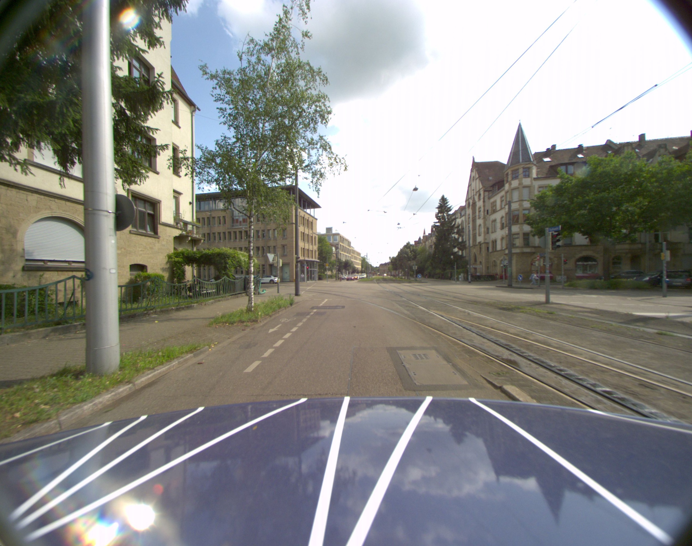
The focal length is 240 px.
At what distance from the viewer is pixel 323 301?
48.4 feet

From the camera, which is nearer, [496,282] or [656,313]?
[656,313]

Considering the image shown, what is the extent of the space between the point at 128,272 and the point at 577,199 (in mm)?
34394

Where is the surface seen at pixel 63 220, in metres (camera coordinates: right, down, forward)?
(-10.86, -2.13, 9.32)

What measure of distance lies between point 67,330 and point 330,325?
6.76 metres

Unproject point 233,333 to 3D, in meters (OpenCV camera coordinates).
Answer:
(-3.42, 1.74, 7.31)

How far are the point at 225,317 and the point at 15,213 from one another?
23.9 feet

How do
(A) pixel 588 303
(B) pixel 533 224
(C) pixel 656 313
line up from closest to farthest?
(C) pixel 656 313
(A) pixel 588 303
(B) pixel 533 224

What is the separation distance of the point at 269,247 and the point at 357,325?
42326mm

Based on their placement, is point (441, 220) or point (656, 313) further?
point (441, 220)

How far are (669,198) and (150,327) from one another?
114 ft

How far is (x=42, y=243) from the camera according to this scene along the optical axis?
8.81 meters

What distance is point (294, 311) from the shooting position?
11.3 metres

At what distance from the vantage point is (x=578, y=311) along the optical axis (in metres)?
11.4

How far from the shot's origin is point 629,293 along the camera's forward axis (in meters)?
20.7

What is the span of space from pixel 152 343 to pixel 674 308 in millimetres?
22173

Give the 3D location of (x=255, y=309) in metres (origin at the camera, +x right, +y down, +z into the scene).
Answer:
(-3.45, 1.28, 9.19)

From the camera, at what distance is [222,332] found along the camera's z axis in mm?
8076

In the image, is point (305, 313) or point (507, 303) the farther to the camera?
point (507, 303)

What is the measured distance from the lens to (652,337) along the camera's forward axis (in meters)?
6.52

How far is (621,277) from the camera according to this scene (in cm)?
2899

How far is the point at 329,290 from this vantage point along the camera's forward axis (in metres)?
23.6

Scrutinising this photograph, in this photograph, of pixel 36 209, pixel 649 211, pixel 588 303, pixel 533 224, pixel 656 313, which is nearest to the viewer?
pixel 36 209
